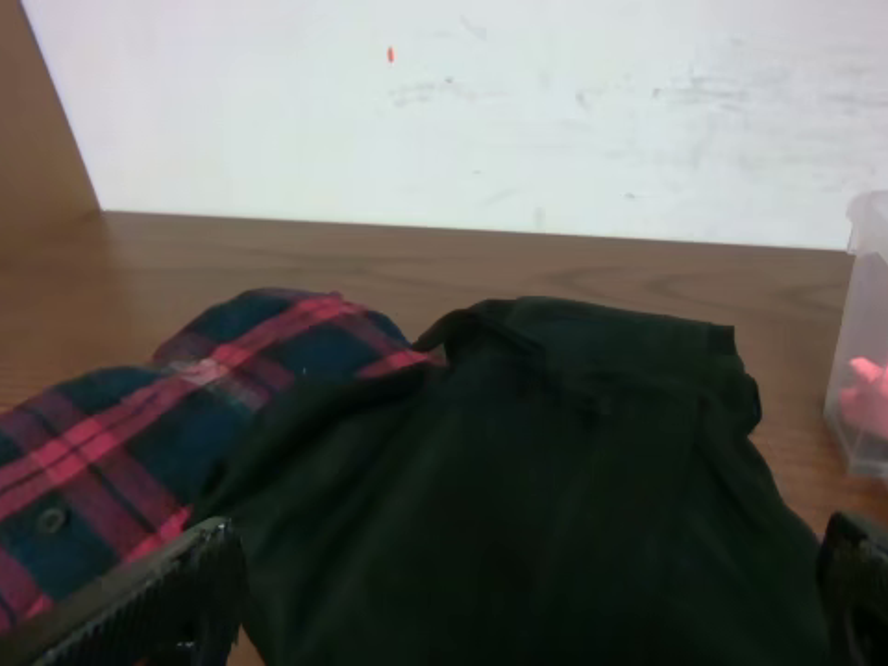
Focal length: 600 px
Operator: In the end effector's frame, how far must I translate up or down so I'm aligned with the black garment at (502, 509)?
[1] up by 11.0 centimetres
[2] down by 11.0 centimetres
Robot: 2
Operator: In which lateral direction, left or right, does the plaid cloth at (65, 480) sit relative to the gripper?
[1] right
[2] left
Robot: 2
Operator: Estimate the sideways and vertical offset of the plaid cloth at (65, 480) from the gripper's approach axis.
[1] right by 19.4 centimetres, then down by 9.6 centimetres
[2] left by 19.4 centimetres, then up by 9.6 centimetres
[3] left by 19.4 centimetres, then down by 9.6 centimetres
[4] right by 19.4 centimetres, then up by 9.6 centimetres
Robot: 3
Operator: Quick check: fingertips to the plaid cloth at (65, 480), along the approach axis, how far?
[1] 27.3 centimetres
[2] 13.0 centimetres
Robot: 2
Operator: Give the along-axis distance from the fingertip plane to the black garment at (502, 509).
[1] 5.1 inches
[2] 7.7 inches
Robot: 1
